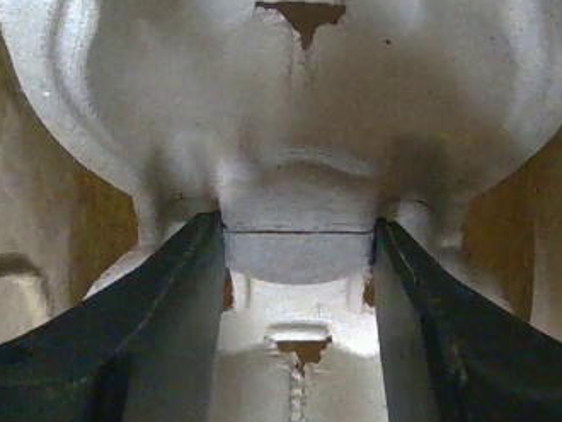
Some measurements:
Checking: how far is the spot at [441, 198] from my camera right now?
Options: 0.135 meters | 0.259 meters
0.135 meters
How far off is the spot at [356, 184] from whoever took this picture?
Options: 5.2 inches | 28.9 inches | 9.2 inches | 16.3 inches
5.2 inches
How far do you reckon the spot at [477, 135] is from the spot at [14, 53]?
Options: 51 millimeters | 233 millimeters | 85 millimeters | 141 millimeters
85 millimeters
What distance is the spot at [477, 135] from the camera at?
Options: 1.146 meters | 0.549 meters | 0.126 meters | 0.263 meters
0.126 meters
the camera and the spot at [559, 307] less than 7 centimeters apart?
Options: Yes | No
No
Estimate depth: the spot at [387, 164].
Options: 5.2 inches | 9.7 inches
5.2 inches
